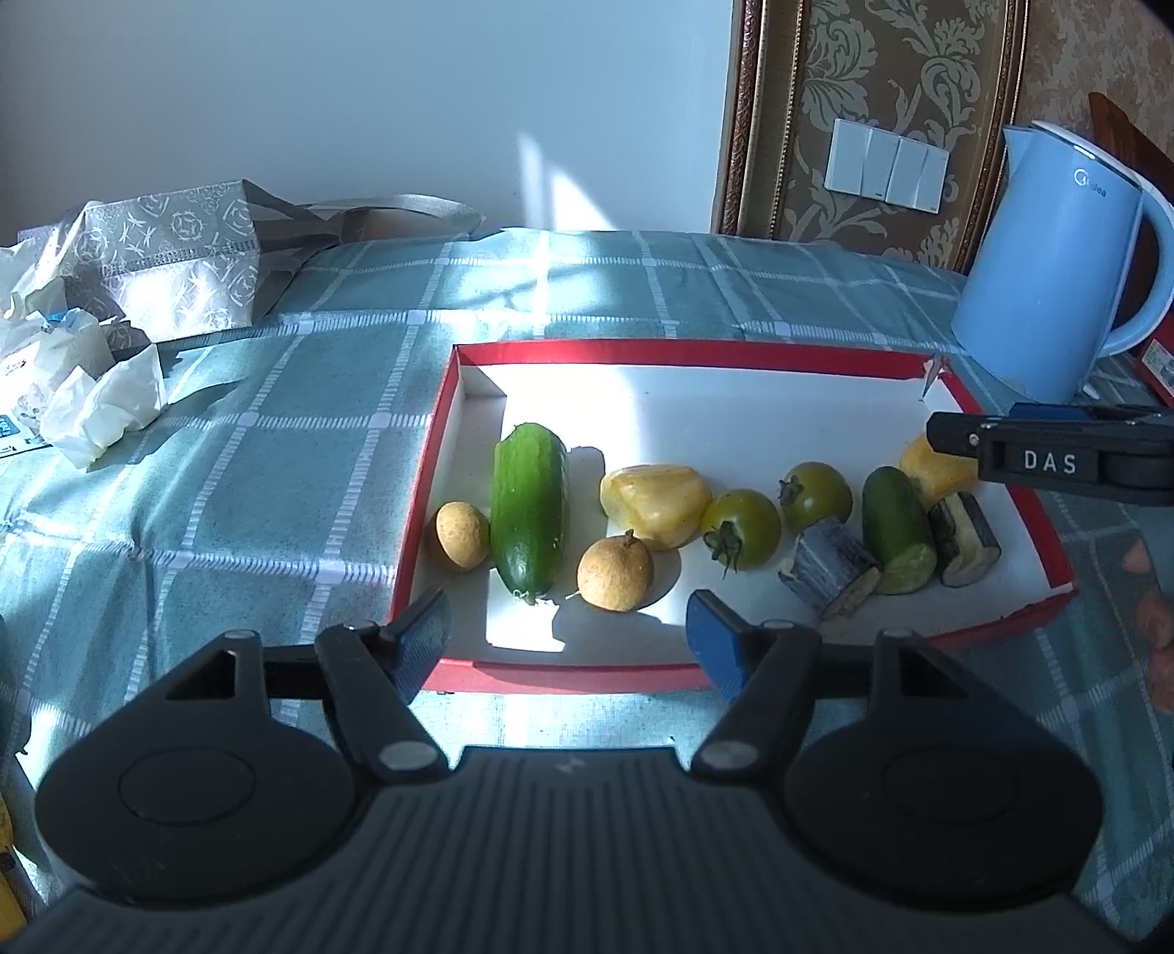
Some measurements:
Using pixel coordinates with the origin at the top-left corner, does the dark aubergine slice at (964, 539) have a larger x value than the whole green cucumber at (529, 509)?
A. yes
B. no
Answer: A
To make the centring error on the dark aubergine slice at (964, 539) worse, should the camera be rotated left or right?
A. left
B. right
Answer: A
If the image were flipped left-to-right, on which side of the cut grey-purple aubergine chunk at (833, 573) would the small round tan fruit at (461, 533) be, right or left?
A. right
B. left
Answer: A
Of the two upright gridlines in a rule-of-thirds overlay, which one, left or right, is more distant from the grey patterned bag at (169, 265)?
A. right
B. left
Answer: A
